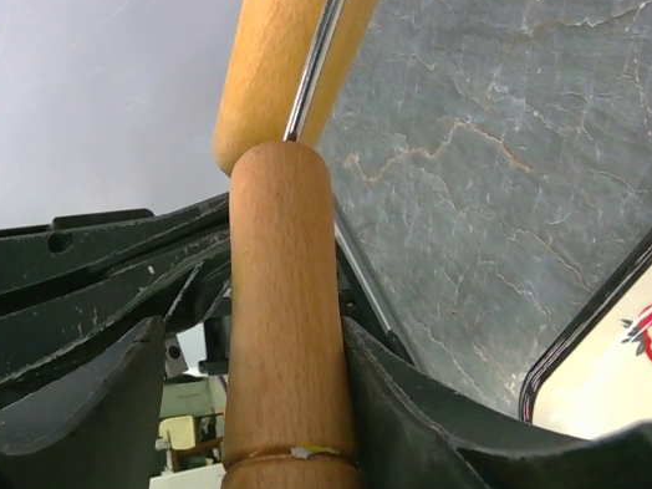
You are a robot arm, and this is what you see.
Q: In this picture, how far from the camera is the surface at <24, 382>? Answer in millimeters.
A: 170
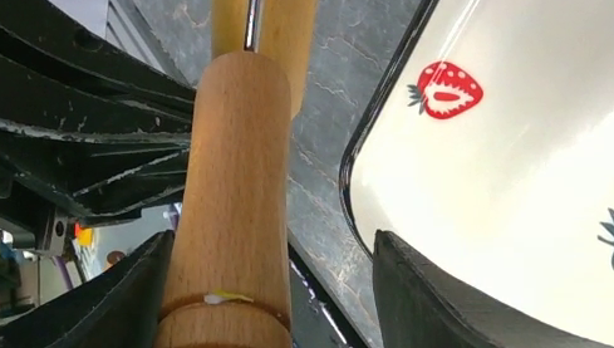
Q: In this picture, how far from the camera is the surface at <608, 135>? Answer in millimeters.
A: 227
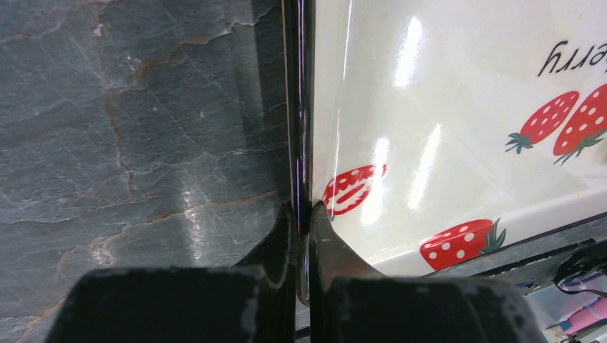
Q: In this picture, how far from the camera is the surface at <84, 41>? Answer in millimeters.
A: 83
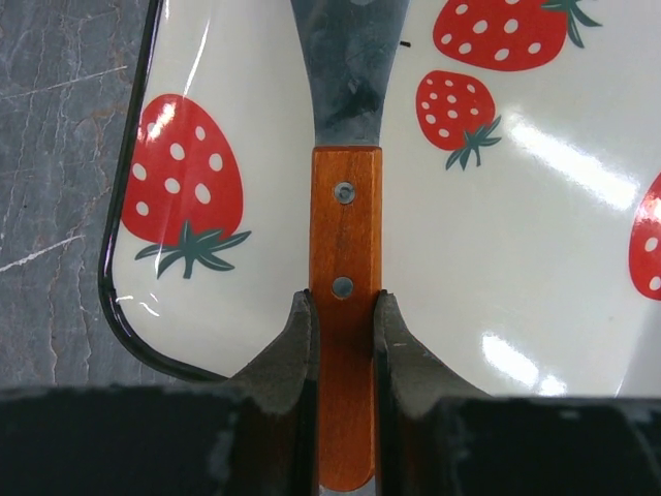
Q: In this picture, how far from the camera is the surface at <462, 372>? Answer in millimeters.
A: 199
